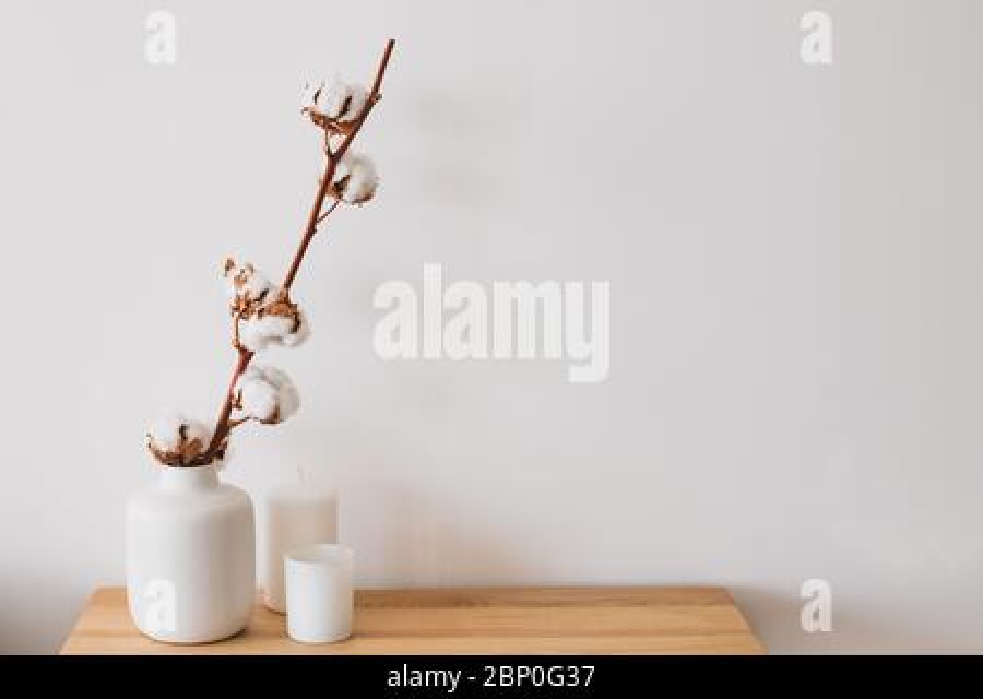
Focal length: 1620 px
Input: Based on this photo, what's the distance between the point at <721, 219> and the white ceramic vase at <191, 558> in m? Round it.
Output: approximately 0.6 m
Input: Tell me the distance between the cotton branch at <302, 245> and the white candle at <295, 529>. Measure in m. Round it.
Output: approximately 0.3 m
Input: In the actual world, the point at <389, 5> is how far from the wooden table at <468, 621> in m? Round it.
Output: approximately 0.6 m
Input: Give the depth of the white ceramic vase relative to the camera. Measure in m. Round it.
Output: approximately 1.5 m
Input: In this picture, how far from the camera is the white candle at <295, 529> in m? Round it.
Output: approximately 1.6 m
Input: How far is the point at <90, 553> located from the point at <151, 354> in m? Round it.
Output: approximately 0.2 m
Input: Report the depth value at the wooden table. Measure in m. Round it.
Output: approximately 1.6 m
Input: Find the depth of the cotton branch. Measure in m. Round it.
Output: approximately 1.6 m
